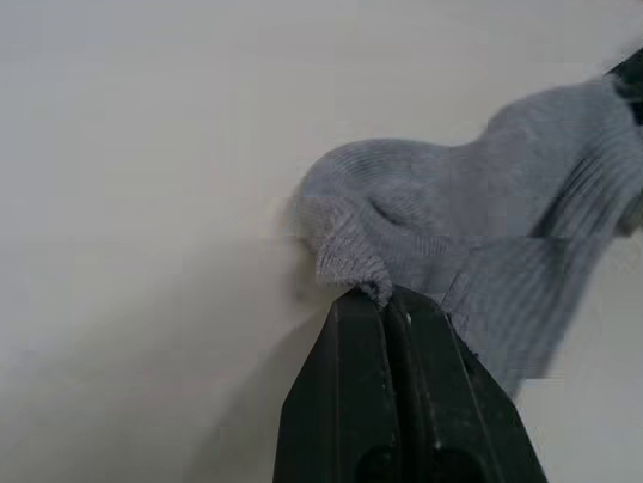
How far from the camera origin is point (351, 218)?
0.106 metres

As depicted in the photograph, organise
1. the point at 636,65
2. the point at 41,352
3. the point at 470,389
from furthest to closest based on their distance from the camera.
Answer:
the point at 636,65
the point at 41,352
the point at 470,389

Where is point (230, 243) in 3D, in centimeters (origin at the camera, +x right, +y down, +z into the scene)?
(-2.2, 0.0, 11.5)

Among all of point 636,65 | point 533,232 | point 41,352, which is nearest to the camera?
point 41,352

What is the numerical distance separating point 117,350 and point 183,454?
0.083 ft

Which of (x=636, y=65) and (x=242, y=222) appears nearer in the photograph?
(x=242, y=222)

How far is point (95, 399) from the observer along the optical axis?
0.092 m

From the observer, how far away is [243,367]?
0.101 metres

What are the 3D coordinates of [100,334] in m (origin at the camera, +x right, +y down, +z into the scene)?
(-0.046, 0.019, 0.099)

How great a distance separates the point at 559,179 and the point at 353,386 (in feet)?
0.345

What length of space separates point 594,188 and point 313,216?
0.083 metres

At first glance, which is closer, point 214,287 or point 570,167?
point 214,287

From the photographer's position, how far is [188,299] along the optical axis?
0.107 metres

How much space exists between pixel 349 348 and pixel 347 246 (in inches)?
1.38

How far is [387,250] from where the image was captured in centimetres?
10.9

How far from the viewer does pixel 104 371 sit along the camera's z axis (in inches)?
3.75

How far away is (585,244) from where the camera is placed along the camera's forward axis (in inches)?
4.95

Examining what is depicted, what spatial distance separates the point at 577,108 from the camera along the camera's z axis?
0.152 m

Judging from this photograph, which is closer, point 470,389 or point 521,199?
point 470,389

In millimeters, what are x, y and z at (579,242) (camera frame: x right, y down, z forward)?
(69, 0, 126)

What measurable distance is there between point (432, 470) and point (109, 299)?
0.077m

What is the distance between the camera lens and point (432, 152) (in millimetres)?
130

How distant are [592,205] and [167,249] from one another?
114 mm
